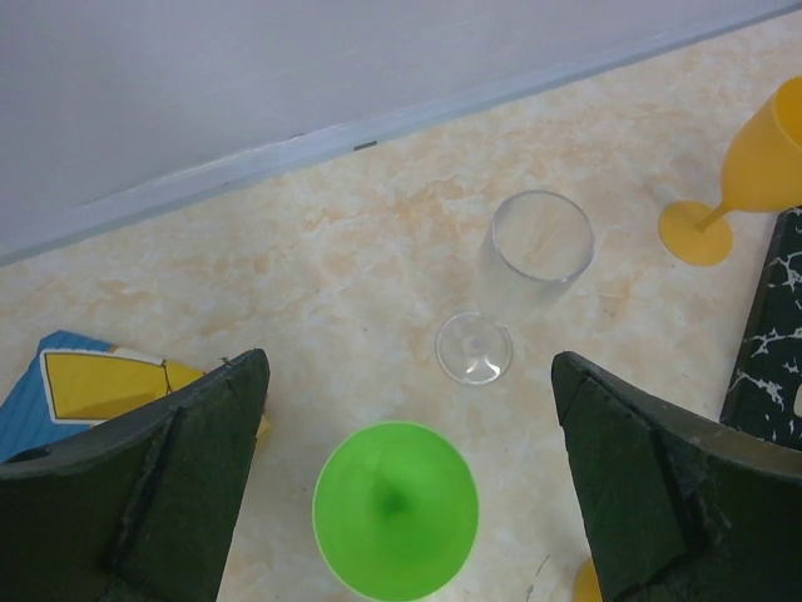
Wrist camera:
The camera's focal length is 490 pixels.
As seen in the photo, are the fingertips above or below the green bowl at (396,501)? The fingertips appear above the green bowl at (396,501) in the photo.
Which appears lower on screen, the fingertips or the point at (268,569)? The point at (268,569) is lower in the 2D image.
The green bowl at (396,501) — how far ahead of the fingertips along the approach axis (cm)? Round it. The green bowl at (396,501) is 1 cm ahead.
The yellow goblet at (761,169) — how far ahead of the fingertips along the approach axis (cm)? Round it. The yellow goblet at (761,169) is 24 cm ahead.
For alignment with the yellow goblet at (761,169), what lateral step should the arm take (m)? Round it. About 0.27 m to the right, I think.
